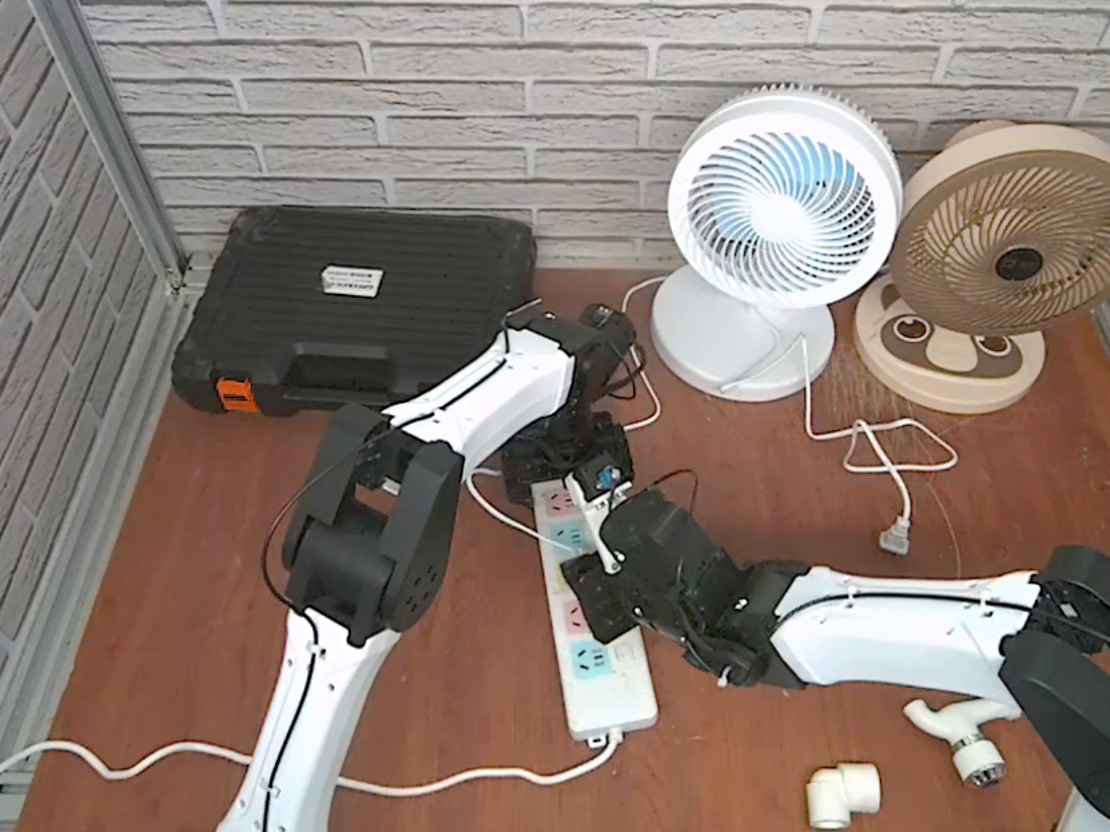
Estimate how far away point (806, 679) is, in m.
0.641
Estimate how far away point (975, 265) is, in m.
0.946
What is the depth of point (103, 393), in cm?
112.3
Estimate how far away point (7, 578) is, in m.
0.930
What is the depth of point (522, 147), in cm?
113.6
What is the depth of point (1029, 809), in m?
0.831
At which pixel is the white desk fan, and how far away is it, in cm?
(786, 200), 90.4 cm
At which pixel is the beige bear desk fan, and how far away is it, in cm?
(1011, 234), 91.8 cm
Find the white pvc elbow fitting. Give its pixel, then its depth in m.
(836, 793), 0.808 m
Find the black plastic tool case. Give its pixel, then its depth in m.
(299, 311), 1.099 m
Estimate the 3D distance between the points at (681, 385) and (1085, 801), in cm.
65.1
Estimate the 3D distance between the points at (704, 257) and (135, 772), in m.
0.696
